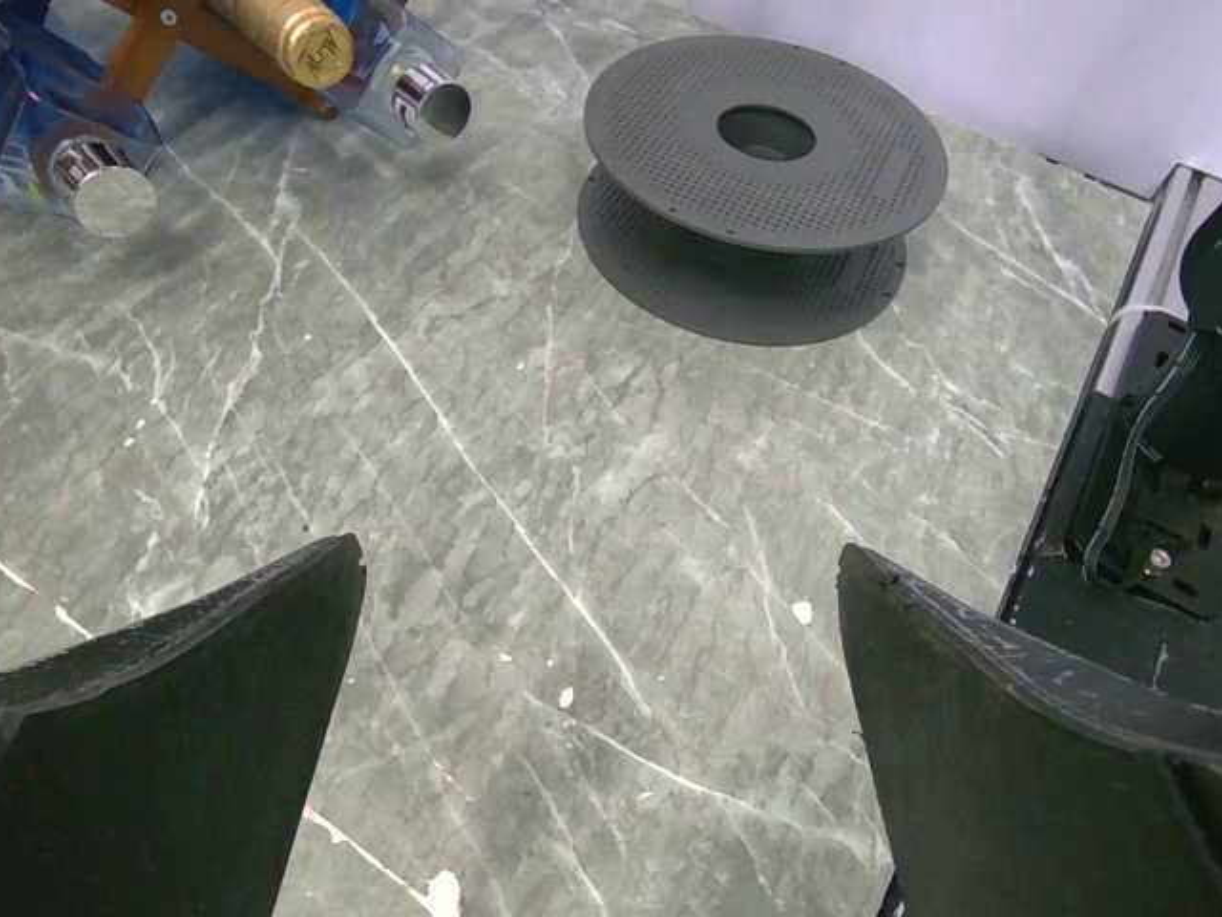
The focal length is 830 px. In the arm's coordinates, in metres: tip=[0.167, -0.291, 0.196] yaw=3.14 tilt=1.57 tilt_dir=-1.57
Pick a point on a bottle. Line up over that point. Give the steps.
Bottle: pixel (52, 134)
Where the gripper would land: (557, 836)
Gap right in the picture ≈ -0.232 m
Gap up in the picture ≈ 0.243 m
Picture right, in the arm's axes = (cos(yaw), sin(yaw)) = (cos(3.14), sin(3.14)) = (-1.000, 0.002)
Picture up, in the arm's axes = (-sin(yaw), cos(yaw)) = (-0.002, -1.000)
Move = gap right × picture right + gap up × picture up = -0.232 × (-1.000, 0.002) + 0.243 × (-0.002, -1.000) = (0.232, -0.243) m
Goal = tip + move = (0.167, -0.291) + (0.232, -0.243) = (0.399, -0.534) m
Distance to move = √(0.232² + (-0.243)²) = 0.336 m
Lined up before the move (within 0.02 m)? 0.336 ≥ 0.02, so no
